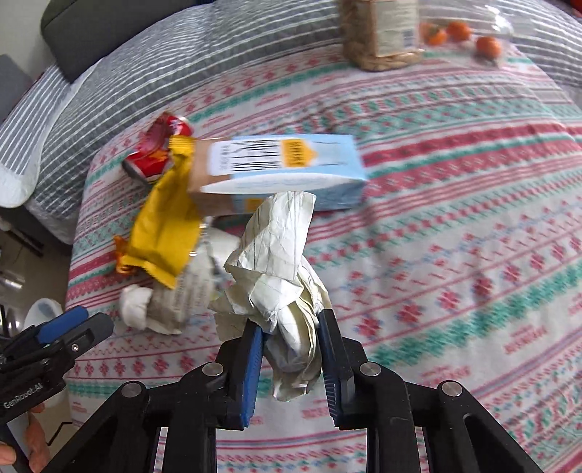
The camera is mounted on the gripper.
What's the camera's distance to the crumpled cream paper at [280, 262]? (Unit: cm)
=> approx. 10.5 cm
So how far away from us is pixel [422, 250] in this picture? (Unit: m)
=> approx. 0.159 m
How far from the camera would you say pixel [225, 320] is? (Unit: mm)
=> approx. 114 mm
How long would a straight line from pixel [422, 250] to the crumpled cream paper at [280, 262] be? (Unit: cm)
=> approx. 10.9 cm
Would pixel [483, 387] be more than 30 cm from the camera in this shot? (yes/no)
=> no
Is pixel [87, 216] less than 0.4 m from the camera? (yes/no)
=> yes
